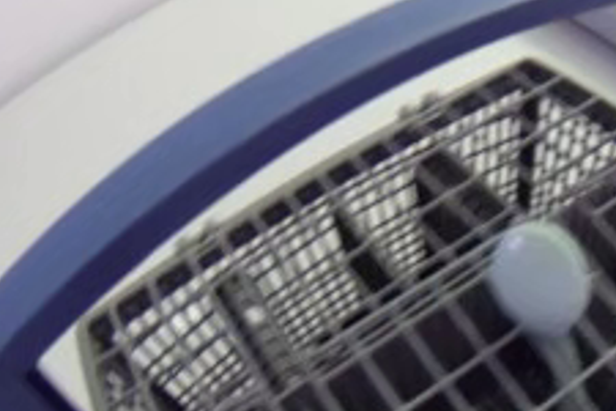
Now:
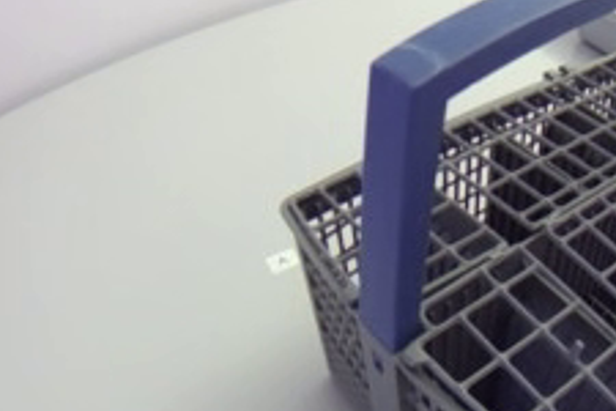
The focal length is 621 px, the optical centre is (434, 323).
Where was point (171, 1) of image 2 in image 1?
[71, 15]
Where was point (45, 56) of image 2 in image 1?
out of view
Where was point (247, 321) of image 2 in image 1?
hidden
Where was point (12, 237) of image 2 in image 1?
out of view
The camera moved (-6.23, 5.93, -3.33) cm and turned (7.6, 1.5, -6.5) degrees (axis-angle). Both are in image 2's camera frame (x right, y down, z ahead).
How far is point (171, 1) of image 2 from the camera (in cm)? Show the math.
In image 1: (71, 15)
Lens distortion: too large to triangulate
Depth by eye ≈ 54.7 cm
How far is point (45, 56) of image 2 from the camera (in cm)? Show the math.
In image 1: out of view, so can't triangulate
Depth by eye ≈ 50.1 cm
